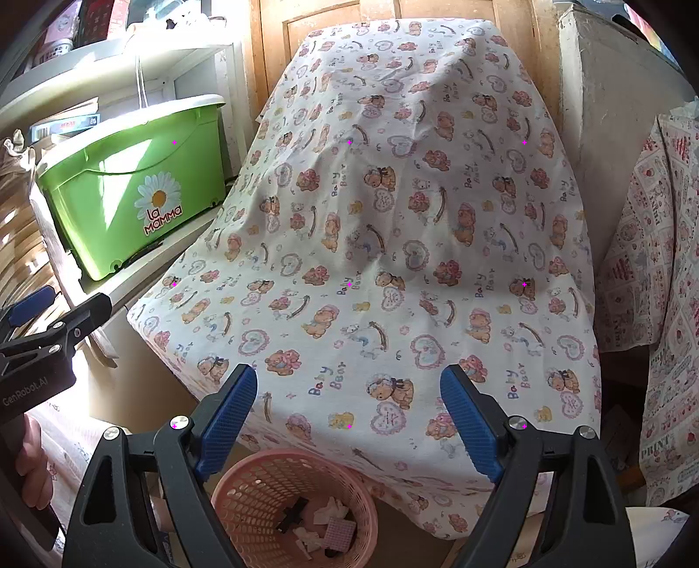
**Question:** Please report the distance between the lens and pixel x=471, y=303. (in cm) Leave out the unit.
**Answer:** 27.9

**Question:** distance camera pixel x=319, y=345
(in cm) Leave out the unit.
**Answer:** 25.0

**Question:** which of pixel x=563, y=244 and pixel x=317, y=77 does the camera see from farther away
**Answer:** pixel x=317, y=77

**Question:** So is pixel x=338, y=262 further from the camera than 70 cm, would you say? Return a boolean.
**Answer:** false

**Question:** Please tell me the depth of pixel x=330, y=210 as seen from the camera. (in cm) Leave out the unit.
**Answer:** 32.6

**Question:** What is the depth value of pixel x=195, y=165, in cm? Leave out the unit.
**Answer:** 47.3

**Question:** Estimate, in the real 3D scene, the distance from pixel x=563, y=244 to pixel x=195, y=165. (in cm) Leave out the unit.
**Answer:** 70.2

